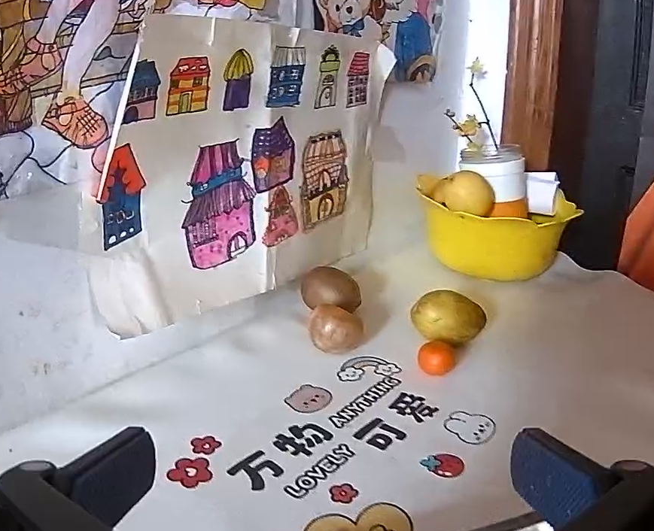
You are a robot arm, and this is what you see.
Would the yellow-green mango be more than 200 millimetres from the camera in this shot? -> yes
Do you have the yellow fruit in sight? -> yes
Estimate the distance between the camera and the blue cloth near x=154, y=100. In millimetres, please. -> This photo doesn't show any blue cloth.
